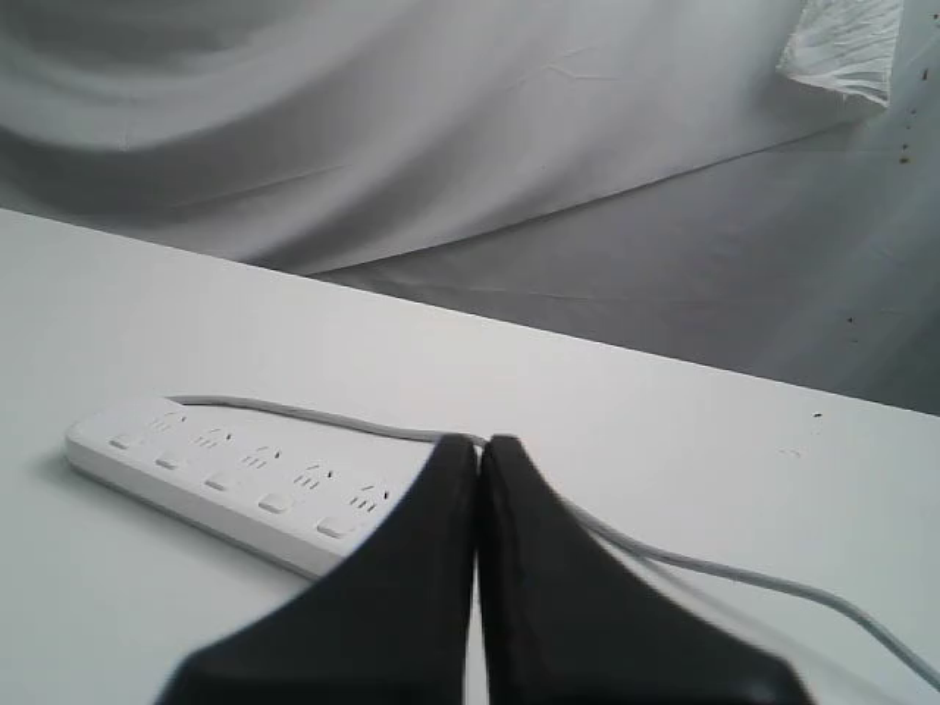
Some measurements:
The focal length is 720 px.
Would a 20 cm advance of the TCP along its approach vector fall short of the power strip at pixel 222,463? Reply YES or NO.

YES

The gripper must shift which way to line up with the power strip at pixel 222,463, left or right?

left

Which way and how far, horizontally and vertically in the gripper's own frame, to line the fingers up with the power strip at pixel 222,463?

left 15.1 cm; down 16.6 cm

